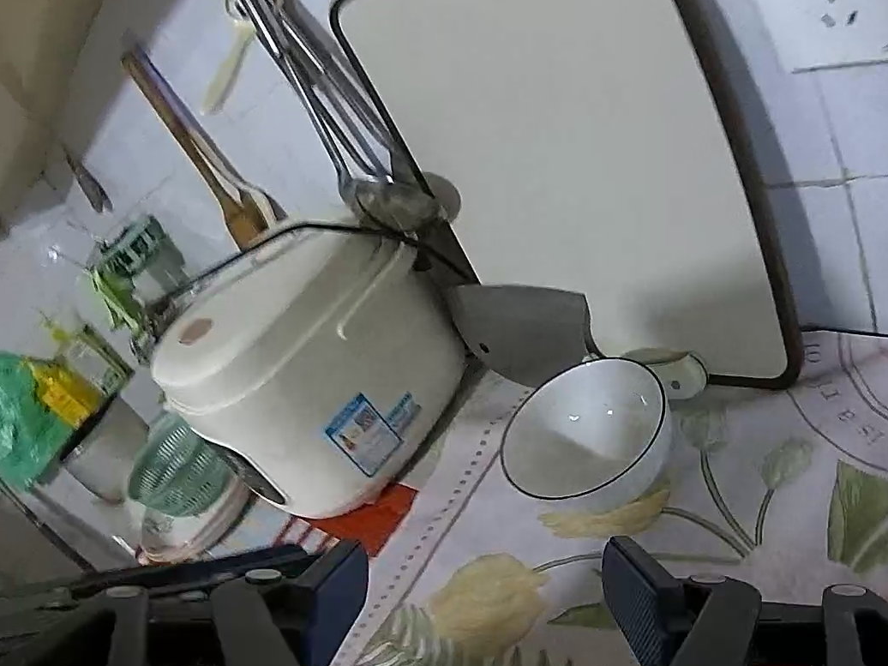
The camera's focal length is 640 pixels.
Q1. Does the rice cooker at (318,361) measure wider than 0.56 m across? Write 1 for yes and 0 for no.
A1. 0

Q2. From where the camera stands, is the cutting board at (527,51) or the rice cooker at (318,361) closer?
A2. the cutting board

